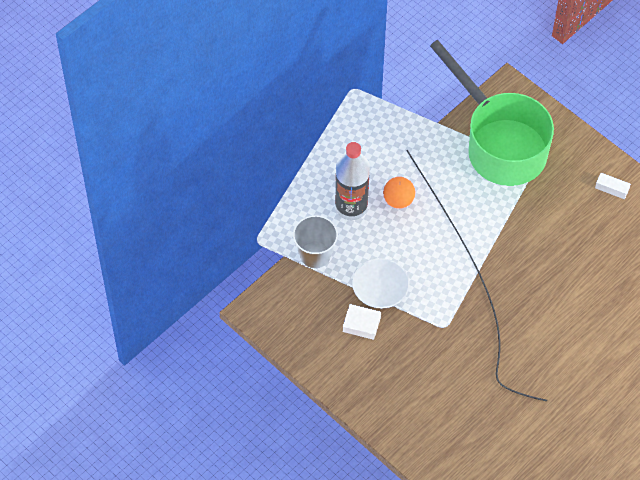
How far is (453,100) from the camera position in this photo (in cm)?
481.1

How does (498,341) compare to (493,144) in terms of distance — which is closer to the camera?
(498,341)

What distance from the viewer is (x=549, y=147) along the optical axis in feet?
12.41

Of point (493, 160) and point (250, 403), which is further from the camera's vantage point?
point (250, 403)

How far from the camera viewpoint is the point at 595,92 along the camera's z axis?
482.6 cm

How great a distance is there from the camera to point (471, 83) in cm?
382.6

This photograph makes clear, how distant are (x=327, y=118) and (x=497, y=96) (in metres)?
0.66

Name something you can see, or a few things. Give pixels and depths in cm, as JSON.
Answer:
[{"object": "block", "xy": [612, 186], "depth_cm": 379.8}]

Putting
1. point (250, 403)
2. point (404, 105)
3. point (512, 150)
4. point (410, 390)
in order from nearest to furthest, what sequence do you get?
point (410, 390)
point (512, 150)
point (250, 403)
point (404, 105)

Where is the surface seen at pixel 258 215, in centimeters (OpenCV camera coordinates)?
(-14.7, -5.9, 444.1)

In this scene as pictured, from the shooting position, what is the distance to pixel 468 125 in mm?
3900

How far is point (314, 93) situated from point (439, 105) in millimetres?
648

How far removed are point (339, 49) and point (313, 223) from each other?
0.63m

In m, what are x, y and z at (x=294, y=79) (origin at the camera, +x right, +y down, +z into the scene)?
(-0.057, -0.357, 4.116)

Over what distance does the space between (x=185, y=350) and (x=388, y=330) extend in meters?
0.91

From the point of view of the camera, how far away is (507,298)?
3.69 meters

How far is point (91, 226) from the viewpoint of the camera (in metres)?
4.61

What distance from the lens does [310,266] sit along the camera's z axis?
371.4 cm
